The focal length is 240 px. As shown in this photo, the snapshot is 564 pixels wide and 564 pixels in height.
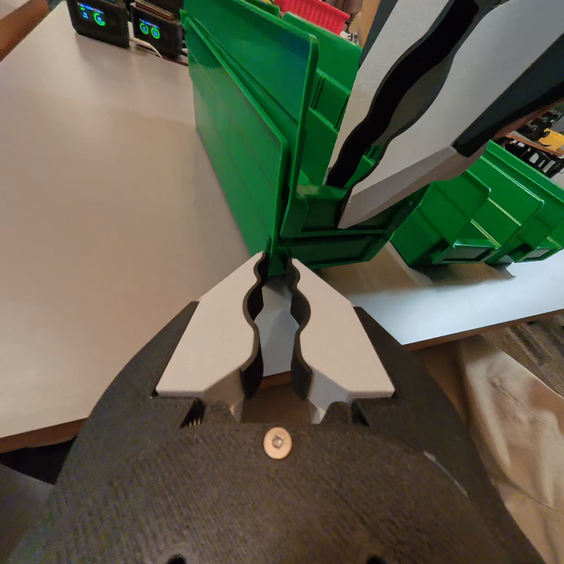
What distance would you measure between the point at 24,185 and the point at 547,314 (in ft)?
1.926

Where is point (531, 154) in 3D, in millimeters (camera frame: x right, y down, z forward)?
(3271, -1669, 3102)

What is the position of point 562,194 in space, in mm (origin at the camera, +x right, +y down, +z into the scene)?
(397, -123, 334)

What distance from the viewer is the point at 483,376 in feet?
1.096

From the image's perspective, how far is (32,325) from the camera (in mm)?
127

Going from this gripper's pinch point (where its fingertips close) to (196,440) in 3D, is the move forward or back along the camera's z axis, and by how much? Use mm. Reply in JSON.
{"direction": "back", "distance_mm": 102}

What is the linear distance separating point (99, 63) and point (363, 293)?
477 millimetres

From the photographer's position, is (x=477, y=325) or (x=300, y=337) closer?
(x=300, y=337)

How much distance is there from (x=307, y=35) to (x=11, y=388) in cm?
19.3

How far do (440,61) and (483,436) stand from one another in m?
0.391

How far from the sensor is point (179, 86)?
380mm

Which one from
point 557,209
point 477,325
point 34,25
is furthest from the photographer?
point 34,25

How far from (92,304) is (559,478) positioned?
45.5 centimetres

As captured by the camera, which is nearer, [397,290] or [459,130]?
[459,130]

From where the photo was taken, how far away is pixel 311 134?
0.229 meters

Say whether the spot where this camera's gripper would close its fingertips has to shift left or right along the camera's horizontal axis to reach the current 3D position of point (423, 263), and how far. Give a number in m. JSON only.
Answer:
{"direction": "right", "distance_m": 0.166}

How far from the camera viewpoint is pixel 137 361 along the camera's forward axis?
0.072m

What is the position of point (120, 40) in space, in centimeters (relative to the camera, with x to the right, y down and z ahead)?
(-26.5, -39.7, 38.9)

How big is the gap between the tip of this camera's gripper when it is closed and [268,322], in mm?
51

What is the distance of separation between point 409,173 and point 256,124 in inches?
3.34

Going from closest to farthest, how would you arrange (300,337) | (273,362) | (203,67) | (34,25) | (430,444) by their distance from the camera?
(430,444) < (300,337) < (273,362) < (203,67) < (34,25)

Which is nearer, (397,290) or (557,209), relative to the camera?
(397,290)

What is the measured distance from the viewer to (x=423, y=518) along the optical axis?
4.1 cm

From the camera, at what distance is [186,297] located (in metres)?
0.165

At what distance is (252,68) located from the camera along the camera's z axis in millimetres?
130

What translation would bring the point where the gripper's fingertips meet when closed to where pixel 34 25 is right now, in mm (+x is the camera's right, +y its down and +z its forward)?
(-400, -399, 230)

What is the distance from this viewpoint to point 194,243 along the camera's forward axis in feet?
0.645
